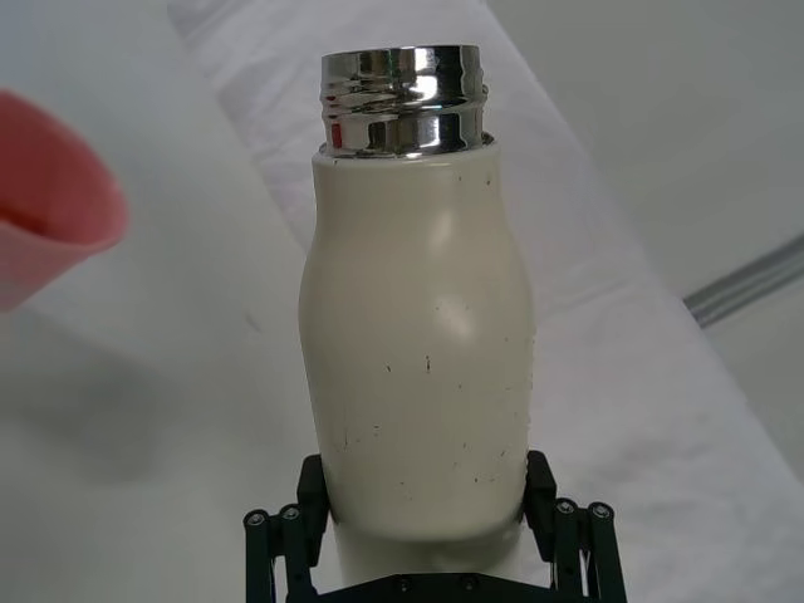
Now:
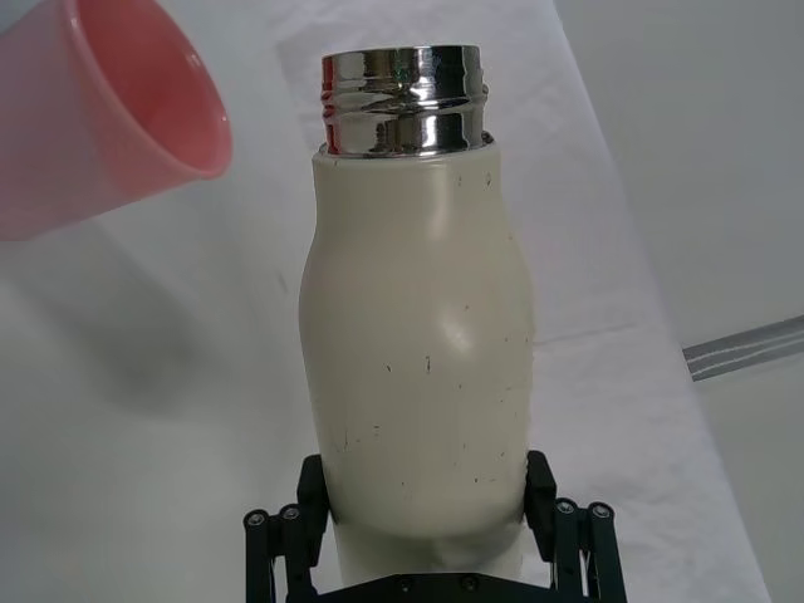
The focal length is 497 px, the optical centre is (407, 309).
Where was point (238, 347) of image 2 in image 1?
[210, 396]
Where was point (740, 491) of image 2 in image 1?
[783, 428]
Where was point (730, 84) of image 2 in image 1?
[675, 20]
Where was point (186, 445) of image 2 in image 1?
[163, 503]
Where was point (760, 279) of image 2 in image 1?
[752, 208]
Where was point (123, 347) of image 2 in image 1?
[80, 423]
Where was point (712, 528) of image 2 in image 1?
[752, 472]
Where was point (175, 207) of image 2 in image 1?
[121, 276]
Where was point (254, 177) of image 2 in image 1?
[208, 227]
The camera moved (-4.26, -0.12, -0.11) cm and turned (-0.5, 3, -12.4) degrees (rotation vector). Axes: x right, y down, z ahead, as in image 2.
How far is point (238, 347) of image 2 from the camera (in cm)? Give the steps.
Match in image 1: (210, 396)
Lens distortion: small
Without the rotation = (210, 396) rotated by (0.5, -3, 12.4) degrees = (166, 345)
Shift in x = 166 - 238 = -72 px
Pixels from centre = 166 - 407 = -241 px
Depth = (focal length * move right - pixels from centre * move ahead) / shift = (497 * (-4.26) - (-241) * (-0.11)) / (-72) = (-2117.22 - 26.51) / (-72) = -2143.73 / (-72) = 29.8 cm
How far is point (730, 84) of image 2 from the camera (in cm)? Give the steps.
Match in image 1: (675, 20)
Lens distortion: small
Without the rotation = (675, 20) rotated by (0.5, -3, 12.4) degrees = (698, 83)
Shift in x = 698 - 730 = -32 px
Pixels from centre = 698 - 407 = 291 px
Depth = (focal length * move right - pixels from centre * move ahead) / shift = (497 * (-4.26) - 291 * (-0.11)) / (-32) = (-2117.22 - (-32.01)) / (-32) = -2085.21 / (-32) = 65.2 cm
